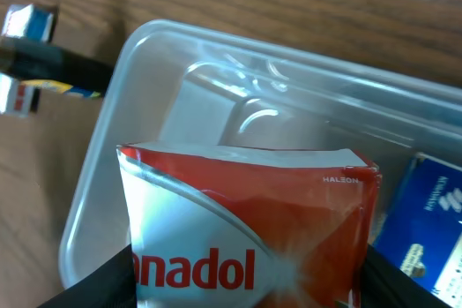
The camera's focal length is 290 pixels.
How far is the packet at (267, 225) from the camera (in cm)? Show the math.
True span: about 5.8 cm
Edges: (130, 225), (368, 225)
Span in the image = 368 - 130 = 238 px
Depth = focal length * true span / span in the image = 290 * 5.8 / 238 = 7.1 cm
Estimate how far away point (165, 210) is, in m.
0.068
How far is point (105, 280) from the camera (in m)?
0.061
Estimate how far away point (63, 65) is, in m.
0.231
